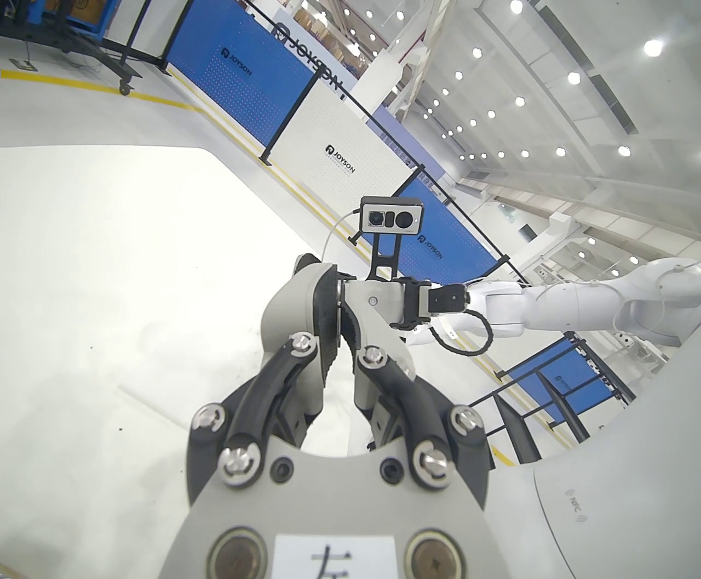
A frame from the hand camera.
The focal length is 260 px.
Question: Estimate the camera's range to the spot at pixel (434, 381). No need to be exact. Reply in plain English.
Answer: The distance from the camera to the spot at pixel (434, 381) is 2.5 m.

Question: Estimate the camera's range to the spot at pixel (535, 150). No need to be exact. Reply in plain English.
Answer: The distance from the camera to the spot at pixel (535, 150) is 5.7 m.

Question: Estimate the camera's range to the spot at pixel (466, 371). No need to be exact. Reply in plain English.
Answer: The distance from the camera to the spot at pixel (466, 371) is 3.3 m.

